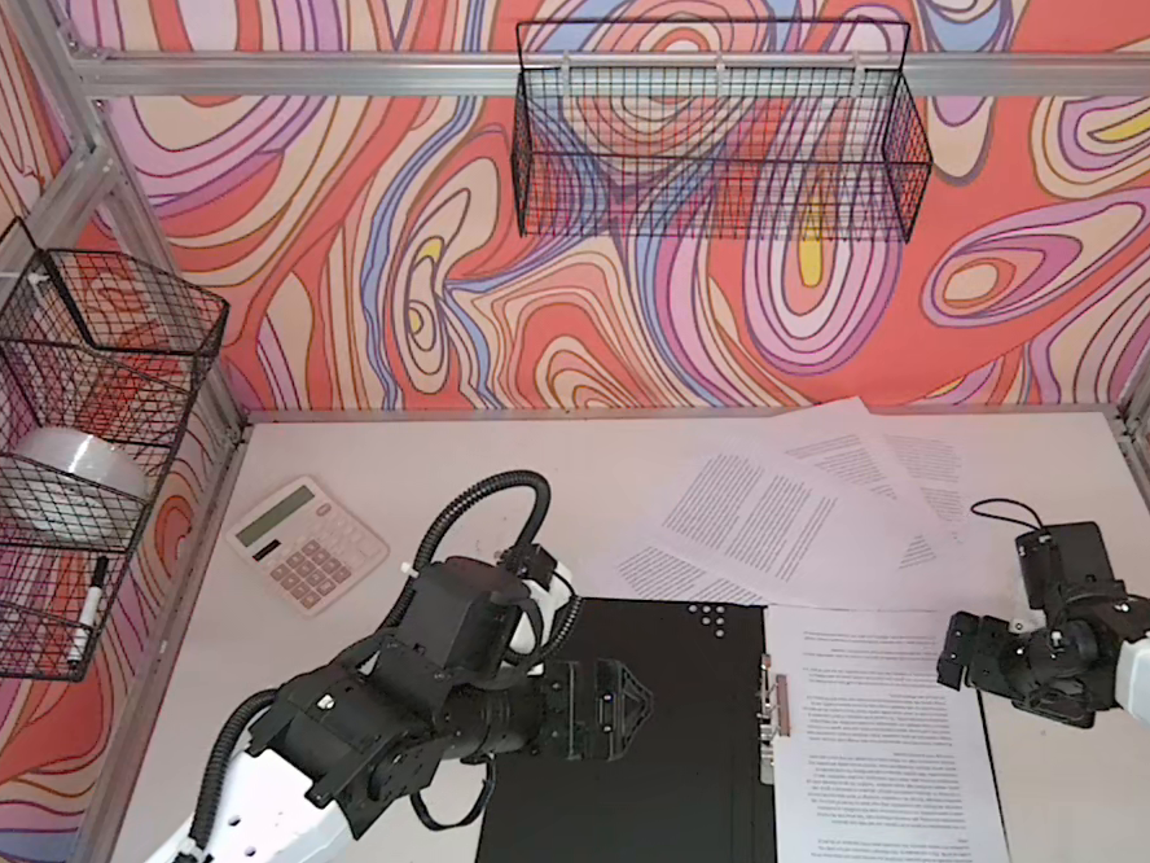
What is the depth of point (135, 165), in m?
0.994
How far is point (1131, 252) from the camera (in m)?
1.112
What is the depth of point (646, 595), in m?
1.057
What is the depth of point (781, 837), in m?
0.878
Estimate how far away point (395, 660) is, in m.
0.556
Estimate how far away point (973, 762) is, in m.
0.932
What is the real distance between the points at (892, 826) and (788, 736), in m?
0.125
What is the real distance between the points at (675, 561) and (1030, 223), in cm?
55.6
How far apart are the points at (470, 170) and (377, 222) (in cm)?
13.0
